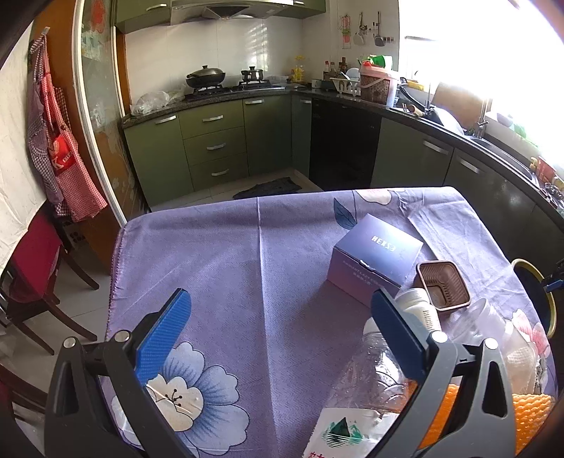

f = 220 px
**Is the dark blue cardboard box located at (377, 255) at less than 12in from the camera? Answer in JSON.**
{"value": true}

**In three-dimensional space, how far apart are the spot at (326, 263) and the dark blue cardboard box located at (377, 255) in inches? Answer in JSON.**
{"value_in": 3.2}

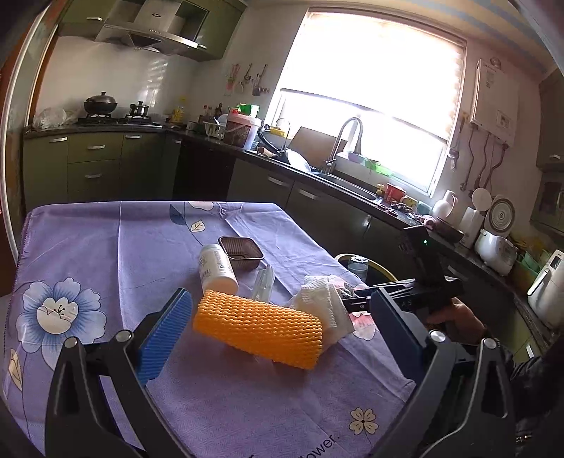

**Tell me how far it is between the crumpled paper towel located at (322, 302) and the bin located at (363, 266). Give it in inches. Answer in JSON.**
{"value_in": 16.1}

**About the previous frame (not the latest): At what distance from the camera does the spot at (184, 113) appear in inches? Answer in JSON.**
{"value_in": 48.6}

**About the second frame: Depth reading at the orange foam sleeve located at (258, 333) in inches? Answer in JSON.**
{"value_in": 7.8}

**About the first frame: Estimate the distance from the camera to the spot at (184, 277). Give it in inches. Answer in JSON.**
{"value_in": 9.7}

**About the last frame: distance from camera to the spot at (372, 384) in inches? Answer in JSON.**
{"value_in": 8.2}

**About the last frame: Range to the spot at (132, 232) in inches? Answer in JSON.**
{"value_in": 13.0}

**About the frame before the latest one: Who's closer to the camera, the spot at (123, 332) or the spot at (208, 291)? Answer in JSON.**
{"value": "spot at (123, 332)"}

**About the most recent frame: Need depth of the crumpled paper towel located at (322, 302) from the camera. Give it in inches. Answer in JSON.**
{"value_in": 10.4}

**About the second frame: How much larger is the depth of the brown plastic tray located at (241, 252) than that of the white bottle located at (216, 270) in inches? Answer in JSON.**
{"value_in": 4.9}

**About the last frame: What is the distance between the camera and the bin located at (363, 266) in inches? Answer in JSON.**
{"value_in": 24.4}

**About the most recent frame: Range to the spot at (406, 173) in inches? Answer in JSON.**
{"value_in": 51.3}

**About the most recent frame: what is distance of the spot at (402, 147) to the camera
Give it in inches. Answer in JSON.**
{"value_in": 50.4}

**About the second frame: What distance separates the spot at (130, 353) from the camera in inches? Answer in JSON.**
{"value_in": 2.2}

